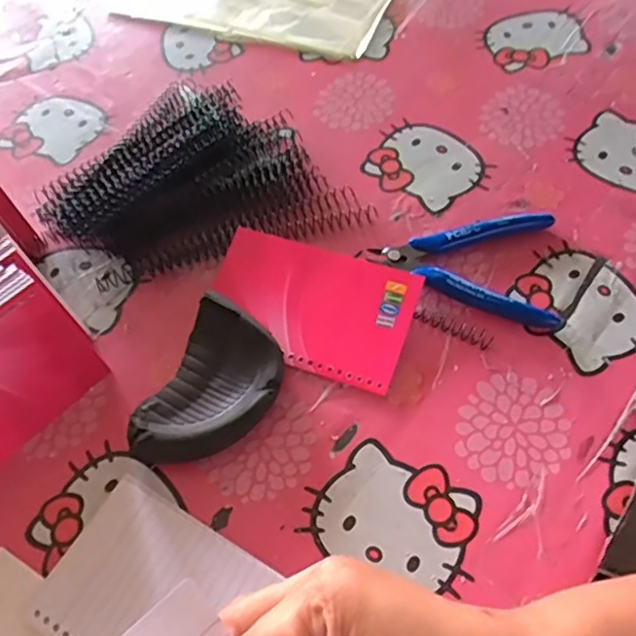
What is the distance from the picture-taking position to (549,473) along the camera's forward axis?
33.4cm

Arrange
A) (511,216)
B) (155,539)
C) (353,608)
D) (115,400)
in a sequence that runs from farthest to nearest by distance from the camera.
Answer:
(511,216) > (115,400) > (155,539) > (353,608)

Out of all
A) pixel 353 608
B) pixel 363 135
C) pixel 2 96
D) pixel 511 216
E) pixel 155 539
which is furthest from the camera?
pixel 2 96

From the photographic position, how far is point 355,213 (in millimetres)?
426

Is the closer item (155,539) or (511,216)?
(155,539)

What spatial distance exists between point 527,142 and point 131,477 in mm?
360

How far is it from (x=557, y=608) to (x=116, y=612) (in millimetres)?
210

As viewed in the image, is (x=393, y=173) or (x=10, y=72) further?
(x=10, y=72)

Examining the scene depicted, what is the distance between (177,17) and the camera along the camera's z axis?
0.558 metres

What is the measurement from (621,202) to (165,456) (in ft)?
1.125

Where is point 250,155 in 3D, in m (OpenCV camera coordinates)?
(-0.050, -0.119, 0.446)

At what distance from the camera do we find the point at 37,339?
0.338m

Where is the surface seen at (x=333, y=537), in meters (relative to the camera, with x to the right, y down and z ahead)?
(0.008, 0.117, 0.324)

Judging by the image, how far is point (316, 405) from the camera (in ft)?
1.181

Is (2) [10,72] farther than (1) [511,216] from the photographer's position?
Yes

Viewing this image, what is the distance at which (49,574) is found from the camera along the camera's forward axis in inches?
12.64

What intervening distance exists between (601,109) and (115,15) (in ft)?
1.433

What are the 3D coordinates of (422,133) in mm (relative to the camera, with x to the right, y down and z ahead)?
(80, -141, 466)

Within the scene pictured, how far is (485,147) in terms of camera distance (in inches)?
17.89

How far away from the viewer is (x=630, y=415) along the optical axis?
34.5 centimetres

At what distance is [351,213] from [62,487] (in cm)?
25.3

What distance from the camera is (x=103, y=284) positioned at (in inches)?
16.08

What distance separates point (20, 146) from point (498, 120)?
1.241 feet
